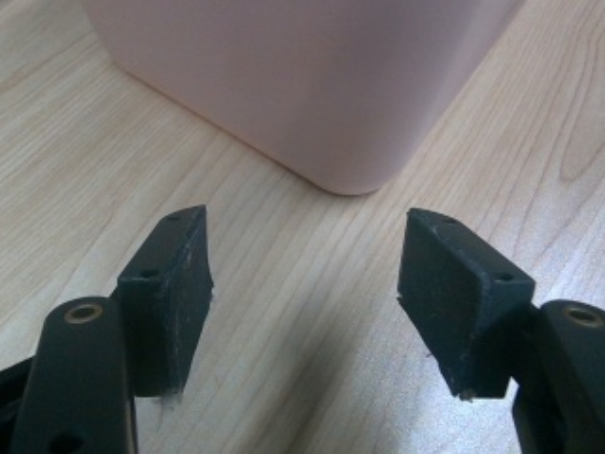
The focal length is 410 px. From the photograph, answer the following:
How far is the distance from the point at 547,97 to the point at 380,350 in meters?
0.13

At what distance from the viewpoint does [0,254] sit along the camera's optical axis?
0.14 meters

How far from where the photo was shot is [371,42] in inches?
3.65

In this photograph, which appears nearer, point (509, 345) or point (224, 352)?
point (509, 345)

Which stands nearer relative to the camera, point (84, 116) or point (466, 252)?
point (466, 252)

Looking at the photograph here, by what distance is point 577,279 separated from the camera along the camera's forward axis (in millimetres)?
148

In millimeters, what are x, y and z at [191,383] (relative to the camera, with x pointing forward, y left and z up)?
(128, 35, -50)

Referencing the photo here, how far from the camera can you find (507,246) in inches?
5.99

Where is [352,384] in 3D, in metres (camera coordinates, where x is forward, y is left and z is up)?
(0.130, -0.015, -0.049)

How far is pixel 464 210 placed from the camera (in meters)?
0.16

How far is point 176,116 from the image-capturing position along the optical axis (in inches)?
6.81

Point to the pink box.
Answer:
(293, 76)

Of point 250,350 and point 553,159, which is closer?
point 250,350

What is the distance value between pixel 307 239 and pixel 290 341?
37 millimetres

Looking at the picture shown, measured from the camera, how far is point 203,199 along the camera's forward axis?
0.16m

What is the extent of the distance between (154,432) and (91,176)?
100 millimetres

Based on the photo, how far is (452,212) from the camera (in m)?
0.16

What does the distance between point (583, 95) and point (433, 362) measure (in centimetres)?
13.6
